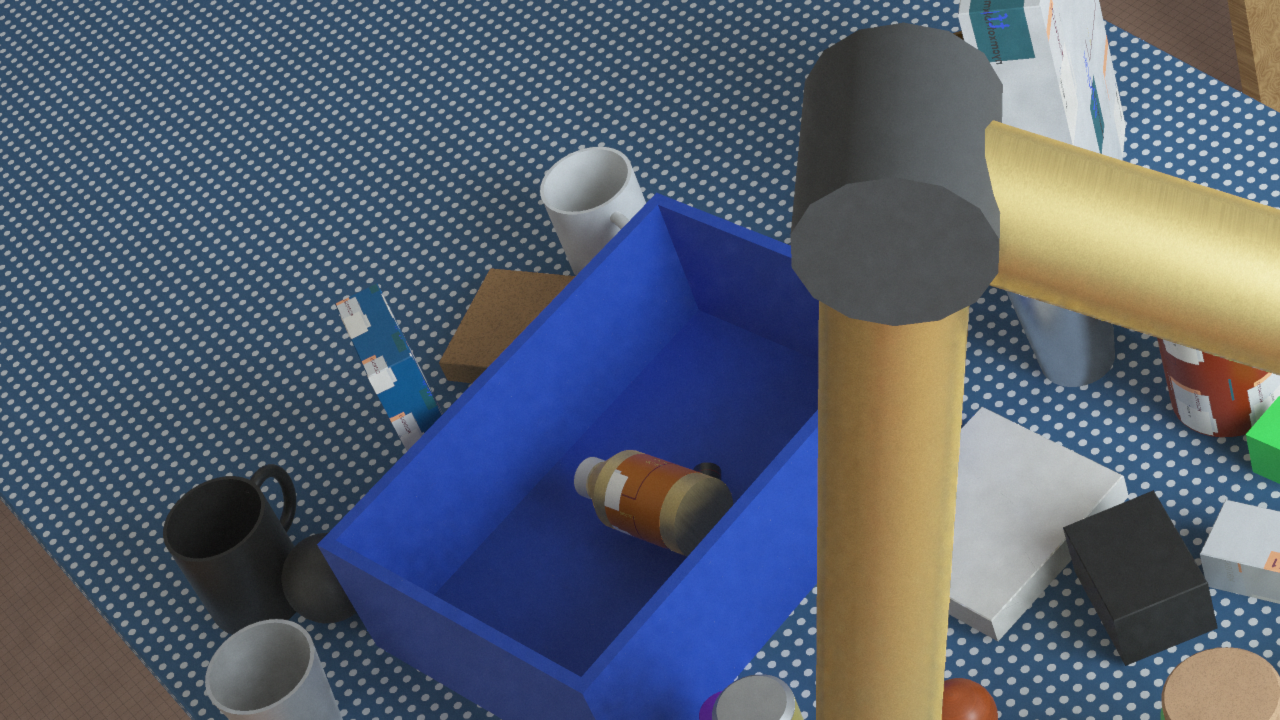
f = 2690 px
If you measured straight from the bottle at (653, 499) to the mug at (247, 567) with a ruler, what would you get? around 31 cm
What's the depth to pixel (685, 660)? around 180 cm
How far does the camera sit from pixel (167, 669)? around 201 cm
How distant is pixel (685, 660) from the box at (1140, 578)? around 31 cm
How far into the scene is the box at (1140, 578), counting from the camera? around 175 cm
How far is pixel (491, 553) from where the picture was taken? around 199 cm
